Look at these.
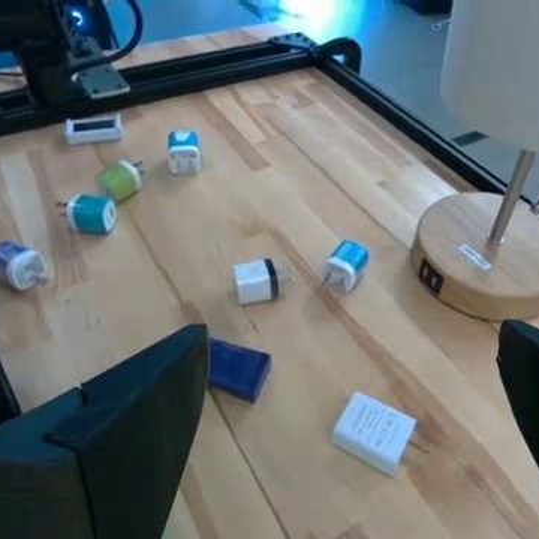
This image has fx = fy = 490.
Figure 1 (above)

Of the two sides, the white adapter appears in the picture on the right.
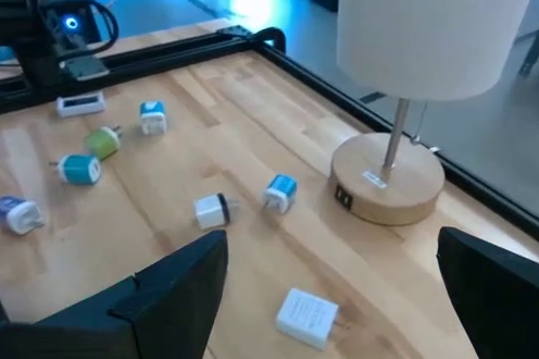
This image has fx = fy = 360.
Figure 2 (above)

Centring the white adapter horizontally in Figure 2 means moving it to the right.
